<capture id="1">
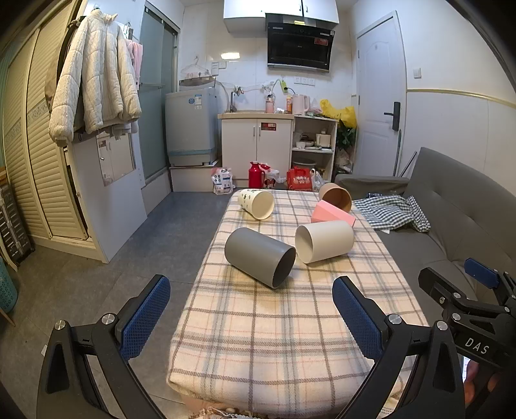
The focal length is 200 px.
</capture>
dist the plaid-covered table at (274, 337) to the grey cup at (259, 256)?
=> roughly 0.122m
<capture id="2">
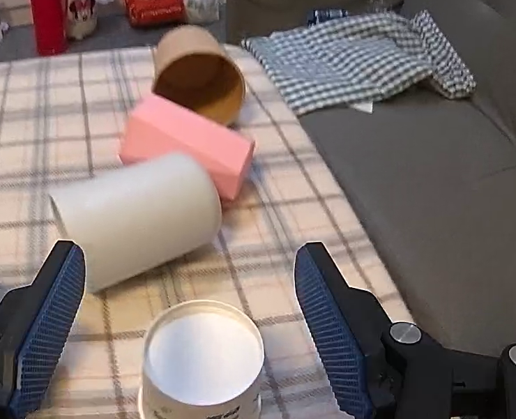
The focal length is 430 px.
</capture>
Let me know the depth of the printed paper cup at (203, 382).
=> roughly 0.174m
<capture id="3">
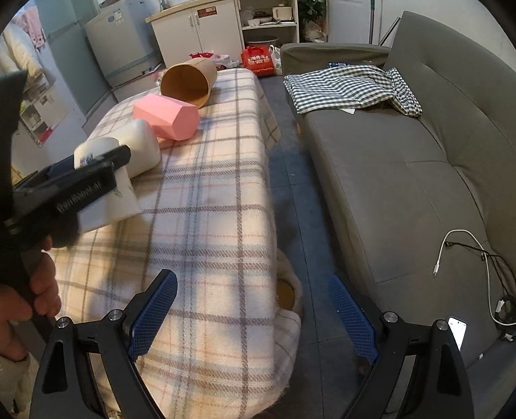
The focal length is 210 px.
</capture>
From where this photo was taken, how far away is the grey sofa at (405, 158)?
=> roughly 0.476m
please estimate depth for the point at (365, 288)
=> roughly 0.345m
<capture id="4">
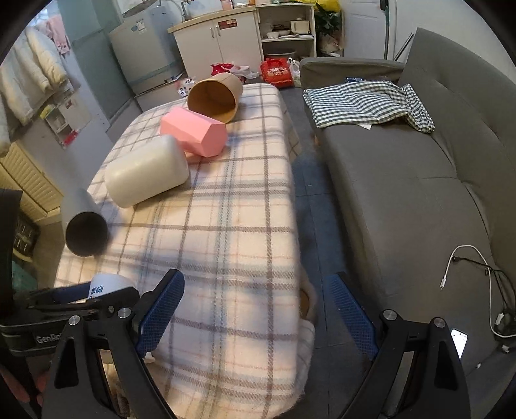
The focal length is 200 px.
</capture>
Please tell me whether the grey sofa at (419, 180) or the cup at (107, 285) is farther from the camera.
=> the grey sofa
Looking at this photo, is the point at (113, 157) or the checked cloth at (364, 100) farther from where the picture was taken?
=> the checked cloth at (364, 100)
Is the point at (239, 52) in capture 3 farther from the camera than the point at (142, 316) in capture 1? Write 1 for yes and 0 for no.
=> 1
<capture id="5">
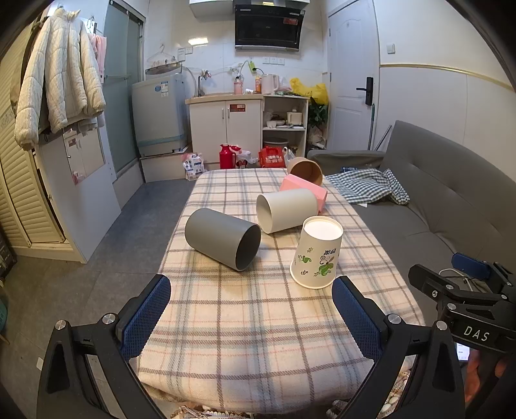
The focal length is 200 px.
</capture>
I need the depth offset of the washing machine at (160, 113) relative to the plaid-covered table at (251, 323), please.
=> roughly 1.332m
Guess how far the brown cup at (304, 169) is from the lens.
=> roughly 0.510m
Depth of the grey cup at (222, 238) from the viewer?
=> roughly 0.263m
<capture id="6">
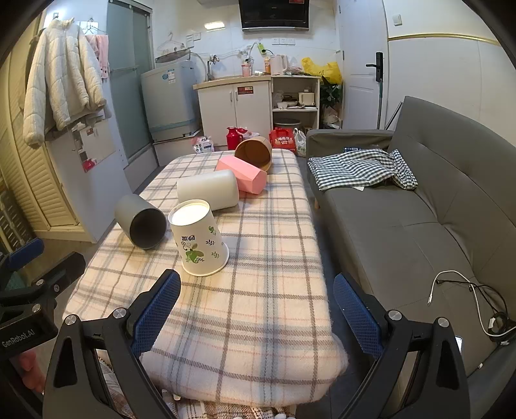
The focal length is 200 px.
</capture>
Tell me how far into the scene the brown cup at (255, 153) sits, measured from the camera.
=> roughly 0.505m
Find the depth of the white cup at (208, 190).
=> roughly 0.322m
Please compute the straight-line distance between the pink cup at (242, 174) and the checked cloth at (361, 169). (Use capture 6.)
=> roughly 0.697m
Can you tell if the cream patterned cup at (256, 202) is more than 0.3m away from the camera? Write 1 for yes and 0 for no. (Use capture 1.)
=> 1
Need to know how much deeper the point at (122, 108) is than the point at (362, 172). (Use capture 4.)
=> roughly 0.885m
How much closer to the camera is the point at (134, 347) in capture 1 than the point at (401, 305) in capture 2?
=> 0.249m
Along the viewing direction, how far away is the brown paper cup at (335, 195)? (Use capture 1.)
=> roughly 0.528m
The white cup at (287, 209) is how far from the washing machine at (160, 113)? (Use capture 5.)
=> roughly 1.837m
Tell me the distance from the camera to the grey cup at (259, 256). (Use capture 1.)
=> roughly 0.290m
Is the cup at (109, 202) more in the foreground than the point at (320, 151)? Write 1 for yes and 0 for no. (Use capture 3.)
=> 1
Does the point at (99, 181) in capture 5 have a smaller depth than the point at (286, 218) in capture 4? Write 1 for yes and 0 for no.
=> 0
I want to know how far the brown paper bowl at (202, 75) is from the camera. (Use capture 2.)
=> roughly 0.445m
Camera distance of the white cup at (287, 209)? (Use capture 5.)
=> roughly 0.327m
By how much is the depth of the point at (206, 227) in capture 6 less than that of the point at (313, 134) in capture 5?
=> 1.874m
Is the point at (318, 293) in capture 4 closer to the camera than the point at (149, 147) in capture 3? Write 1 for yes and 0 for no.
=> 0
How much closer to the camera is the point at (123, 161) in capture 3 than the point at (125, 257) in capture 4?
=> 0.051m
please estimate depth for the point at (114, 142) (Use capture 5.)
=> roughly 1.325m
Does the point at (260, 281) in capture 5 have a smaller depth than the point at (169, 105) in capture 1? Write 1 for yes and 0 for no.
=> 1
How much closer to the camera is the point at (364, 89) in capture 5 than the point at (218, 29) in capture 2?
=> 0.579m
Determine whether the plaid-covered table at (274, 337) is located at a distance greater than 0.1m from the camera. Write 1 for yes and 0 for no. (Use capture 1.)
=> 1
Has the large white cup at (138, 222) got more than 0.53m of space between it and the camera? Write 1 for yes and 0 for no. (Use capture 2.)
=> 0
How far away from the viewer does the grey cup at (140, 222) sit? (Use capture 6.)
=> roughly 0.326m
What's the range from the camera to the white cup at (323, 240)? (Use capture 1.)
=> roughly 0.341m
